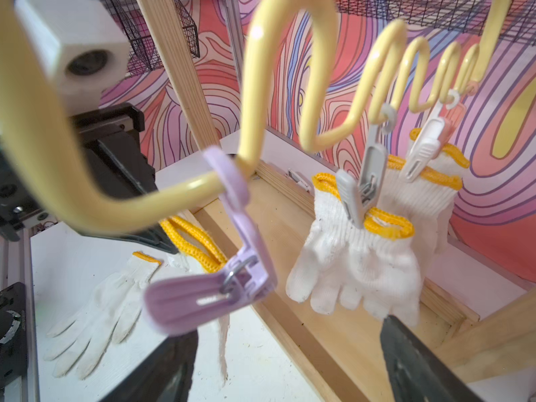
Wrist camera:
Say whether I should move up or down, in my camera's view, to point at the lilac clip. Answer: Up.
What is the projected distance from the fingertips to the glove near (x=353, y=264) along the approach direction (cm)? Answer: 11.0 centimetres.
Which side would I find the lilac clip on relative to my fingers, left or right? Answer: Left.
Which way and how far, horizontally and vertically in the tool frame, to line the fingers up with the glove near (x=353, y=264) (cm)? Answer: Right 5.9 centimetres, then down 6.3 centimetres.
